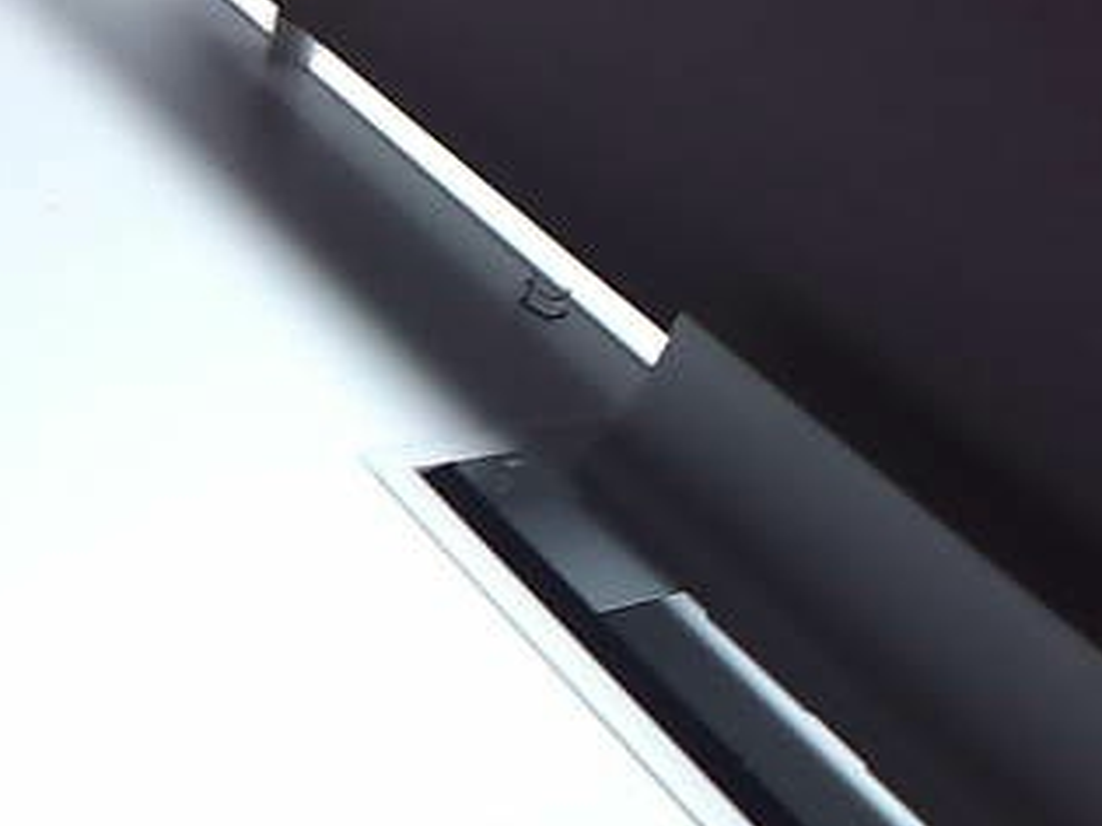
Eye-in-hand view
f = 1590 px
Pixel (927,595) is 3.7 cm above the table.
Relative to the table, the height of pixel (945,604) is 3.9 cm.
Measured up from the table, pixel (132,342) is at 0.0 cm.
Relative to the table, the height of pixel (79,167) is 0.0 cm.
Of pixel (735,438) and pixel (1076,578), pixel (735,438) is lower.
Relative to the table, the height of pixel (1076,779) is 2.4 cm.
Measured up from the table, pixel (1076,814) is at 1.6 cm.
